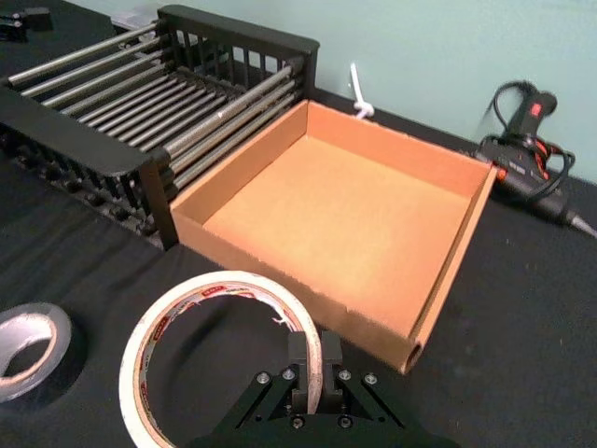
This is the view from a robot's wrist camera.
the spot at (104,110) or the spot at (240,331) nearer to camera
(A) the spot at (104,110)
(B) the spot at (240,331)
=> B
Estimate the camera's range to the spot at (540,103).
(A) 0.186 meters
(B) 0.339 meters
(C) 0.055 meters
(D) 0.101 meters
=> B
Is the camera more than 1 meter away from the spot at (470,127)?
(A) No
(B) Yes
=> A
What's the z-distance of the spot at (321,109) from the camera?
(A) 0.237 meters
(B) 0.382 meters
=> B
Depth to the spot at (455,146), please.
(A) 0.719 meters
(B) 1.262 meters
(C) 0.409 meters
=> C
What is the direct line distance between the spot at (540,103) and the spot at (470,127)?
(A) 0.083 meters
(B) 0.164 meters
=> A
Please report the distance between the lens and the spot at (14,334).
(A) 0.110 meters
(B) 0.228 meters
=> B
